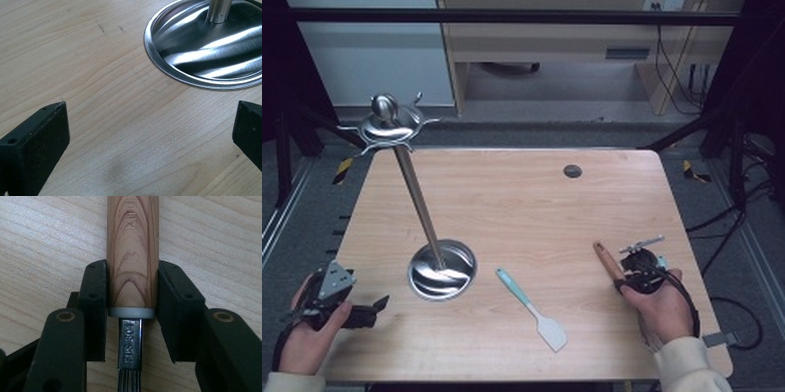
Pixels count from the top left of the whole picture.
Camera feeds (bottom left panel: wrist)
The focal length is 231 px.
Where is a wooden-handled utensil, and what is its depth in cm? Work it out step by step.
Pixel: (132, 217)
Endpoints: (108, 264), (157, 264)
Size in the image = 157 - 108 = 49 px
Actual size ≈ 1.9 cm
Distance = focal length · actual size / size in the image = 231 · 1.9 / 49 = 9.0 cm
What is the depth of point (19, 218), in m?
0.117
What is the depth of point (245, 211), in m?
0.117
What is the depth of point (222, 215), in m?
0.117
